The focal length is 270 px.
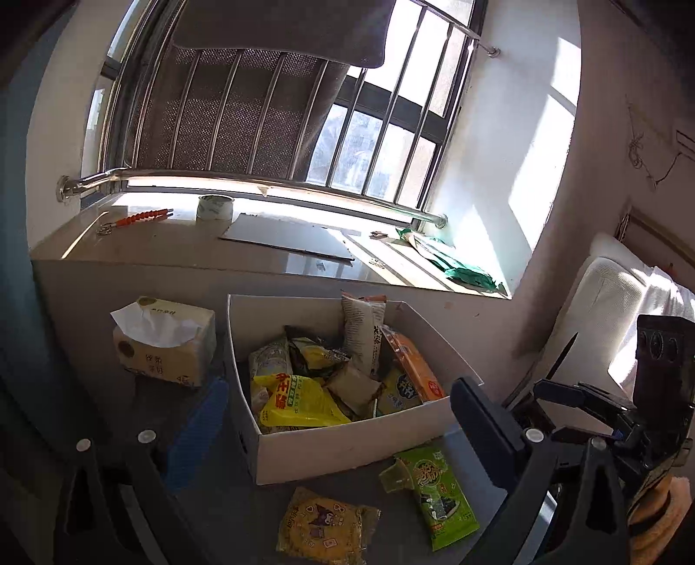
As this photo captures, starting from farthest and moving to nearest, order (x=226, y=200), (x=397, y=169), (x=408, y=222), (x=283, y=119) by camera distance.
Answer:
1. (x=408, y=222)
2. (x=397, y=169)
3. (x=283, y=119)
4. (x=226, y=200)

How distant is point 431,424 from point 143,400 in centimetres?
37.7

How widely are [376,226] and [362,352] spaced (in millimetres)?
686

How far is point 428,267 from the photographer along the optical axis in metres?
0.68

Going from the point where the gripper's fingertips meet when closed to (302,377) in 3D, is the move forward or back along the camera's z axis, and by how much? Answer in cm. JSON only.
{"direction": "forward", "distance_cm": 15.6}

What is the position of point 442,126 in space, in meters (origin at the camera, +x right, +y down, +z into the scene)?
(0.400, -0.696, 0.844)

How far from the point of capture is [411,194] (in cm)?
95.9

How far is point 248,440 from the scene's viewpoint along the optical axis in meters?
0.21

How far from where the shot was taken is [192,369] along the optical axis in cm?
29.2

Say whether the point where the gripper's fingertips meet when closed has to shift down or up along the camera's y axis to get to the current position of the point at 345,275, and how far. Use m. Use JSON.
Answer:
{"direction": "up", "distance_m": 0.080}

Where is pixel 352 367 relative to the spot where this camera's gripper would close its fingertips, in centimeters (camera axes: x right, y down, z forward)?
(1.4, 5.5, 22.6)

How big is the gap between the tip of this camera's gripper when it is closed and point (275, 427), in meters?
0.15

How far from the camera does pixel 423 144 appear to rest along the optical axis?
2.851 feet

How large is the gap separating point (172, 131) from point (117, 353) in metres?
0.65

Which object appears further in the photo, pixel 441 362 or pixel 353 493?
pixel 441 362

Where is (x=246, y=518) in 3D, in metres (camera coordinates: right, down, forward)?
(-0.097, 0.221, 0.192)

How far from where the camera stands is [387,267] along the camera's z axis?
0.58m

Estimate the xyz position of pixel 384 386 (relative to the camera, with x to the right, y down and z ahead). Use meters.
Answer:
(0.060, 0.121, 0.365)

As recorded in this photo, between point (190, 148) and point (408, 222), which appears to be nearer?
point (190, 148)

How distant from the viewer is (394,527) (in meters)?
0.22

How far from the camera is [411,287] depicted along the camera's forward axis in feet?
1.73

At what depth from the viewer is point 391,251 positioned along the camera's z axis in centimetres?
71.1

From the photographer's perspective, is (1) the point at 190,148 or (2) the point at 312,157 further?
(2) the point at 312,157

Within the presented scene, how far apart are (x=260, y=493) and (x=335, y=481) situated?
0.292ft

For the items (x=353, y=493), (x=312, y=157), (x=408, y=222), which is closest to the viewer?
(x=353, y=493)

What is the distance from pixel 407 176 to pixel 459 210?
0.773ft

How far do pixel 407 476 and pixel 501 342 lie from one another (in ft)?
2.42
